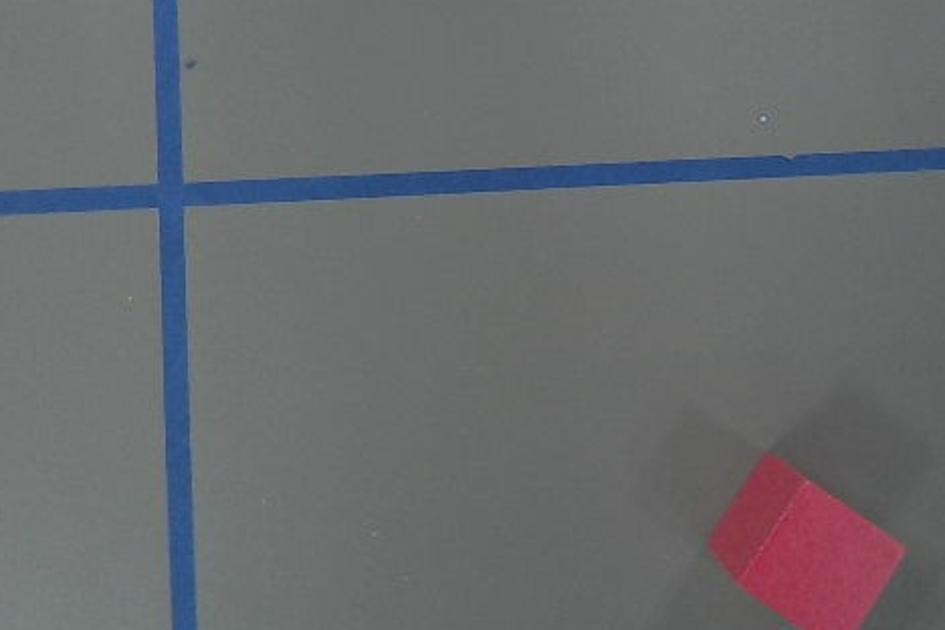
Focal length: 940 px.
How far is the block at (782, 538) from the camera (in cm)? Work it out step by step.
Actual size ~ 6.7 cm
Opposite edges: (732, 504), (874, 601)
Size in pixels = sqrt((874 - 732)**2 + (601 - 504)**2) = 172 px
Depth = focal length * actual size / size in pixels = 940 * 6.7 / 172 = 36.6 cm
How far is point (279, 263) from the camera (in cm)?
40.0
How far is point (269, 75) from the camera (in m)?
0.403
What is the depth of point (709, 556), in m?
0.413
